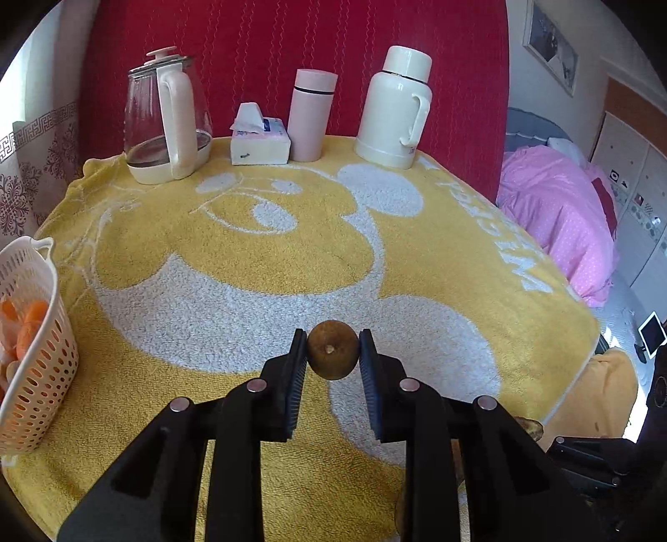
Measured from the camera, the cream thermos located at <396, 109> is 37.5 cm away.
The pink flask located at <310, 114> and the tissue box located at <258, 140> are 9.1 cm apart.
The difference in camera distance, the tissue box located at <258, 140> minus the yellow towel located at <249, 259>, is 11.6 cm.
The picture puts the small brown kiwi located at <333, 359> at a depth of 11.1 cm.
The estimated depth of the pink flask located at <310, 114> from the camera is 34.3 cm.
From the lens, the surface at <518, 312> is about 23.2 cm away.
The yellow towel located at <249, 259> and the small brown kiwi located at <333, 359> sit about 14.6 cm from each other.
